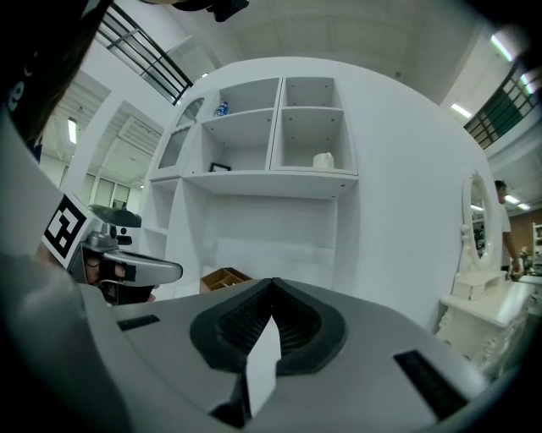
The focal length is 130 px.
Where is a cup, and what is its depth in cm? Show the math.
Pixel: (322, 161)
Edge pixels: (312, 161), (334, 161)
Apparent span = 334 − 312 = 22 px
Physical span ≈ 7.7 cm
Depth = focal length × physical span / apparent span = 130 × 7.7 / 22 = 45.5 cm
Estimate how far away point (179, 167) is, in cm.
48.7
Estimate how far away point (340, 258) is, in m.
0.446
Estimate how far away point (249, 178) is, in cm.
45.5
